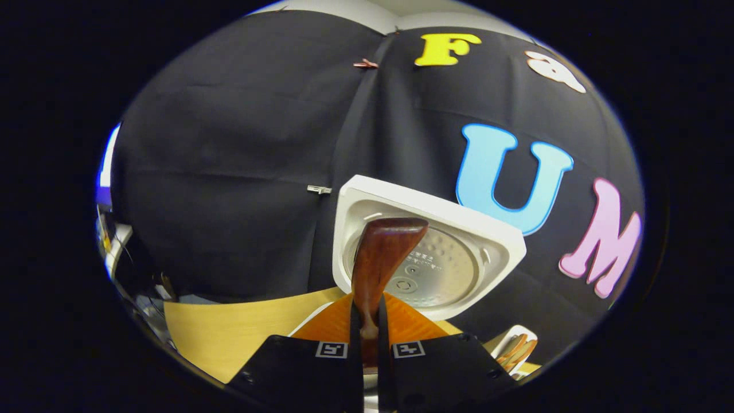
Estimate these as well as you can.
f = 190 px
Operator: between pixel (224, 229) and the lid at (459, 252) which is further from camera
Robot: pixel (224, 229)
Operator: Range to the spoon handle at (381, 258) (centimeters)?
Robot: 9.0
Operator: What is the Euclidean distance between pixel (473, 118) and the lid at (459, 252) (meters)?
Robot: 0.551
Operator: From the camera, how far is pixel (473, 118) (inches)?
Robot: 18.5
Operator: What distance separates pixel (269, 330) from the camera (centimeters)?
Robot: 32.0
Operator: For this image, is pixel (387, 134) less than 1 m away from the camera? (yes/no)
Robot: Yes.
